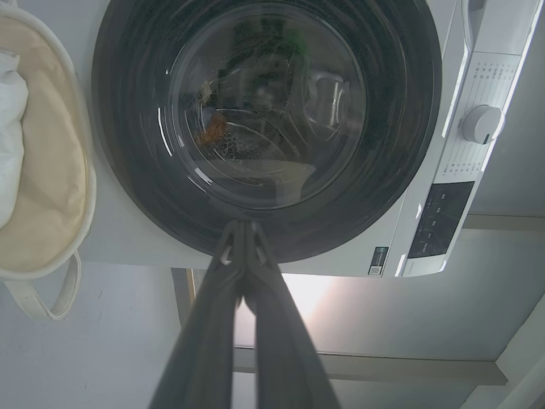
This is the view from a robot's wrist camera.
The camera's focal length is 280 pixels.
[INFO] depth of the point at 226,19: 366mm.
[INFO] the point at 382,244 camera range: 506mm.
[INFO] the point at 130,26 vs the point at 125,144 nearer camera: The point at 130,26.
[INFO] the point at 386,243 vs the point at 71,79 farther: The point at 386,243.
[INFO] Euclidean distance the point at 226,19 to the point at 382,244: 433mm.
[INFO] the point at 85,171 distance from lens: 420mm.
